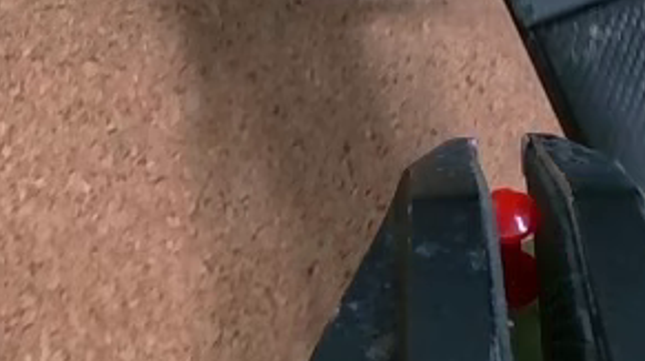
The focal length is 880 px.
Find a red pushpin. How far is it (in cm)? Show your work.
Pixel: (515, 218)
Opposite edges: (512, 191), (528, 303)
Apparent size = √((528 - 512)² + (303 - 191)²) = 113 px
True size ≈ 1.2 cm
Distance from the camera = focal length × true size / apparent size = 880 × 1.2 / 113 = 9.3 cm
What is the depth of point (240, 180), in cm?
17.3
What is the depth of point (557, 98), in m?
0.146
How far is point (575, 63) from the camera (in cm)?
14.5
